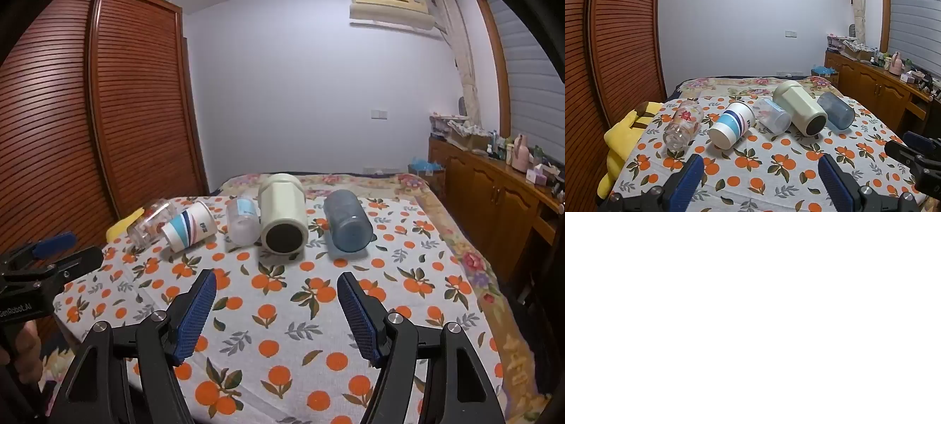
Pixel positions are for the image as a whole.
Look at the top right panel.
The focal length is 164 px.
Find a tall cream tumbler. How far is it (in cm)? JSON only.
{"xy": [800, 108], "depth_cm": 34.4}
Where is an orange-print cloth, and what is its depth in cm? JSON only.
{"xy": [757, 191], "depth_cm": 23.1}
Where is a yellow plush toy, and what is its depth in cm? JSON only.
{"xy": [622, 137], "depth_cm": 38.6}
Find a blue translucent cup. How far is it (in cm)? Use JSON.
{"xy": [836, 110], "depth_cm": 37.6}
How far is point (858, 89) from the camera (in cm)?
164.6
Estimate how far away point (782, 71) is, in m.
2.38
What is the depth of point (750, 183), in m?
0.24
